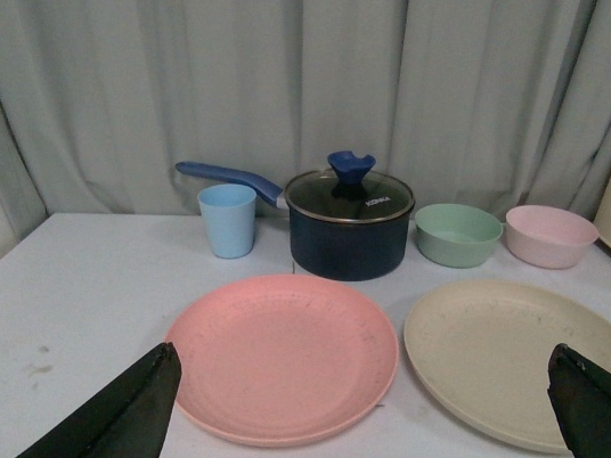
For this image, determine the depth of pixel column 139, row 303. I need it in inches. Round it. ~21 in
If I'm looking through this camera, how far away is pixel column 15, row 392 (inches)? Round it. ~16 in
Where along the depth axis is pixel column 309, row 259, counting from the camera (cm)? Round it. ~58 cm
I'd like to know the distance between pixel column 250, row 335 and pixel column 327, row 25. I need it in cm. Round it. ~38 cm
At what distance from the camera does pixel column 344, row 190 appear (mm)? ~593 mm
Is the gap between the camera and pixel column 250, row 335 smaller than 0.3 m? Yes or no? no
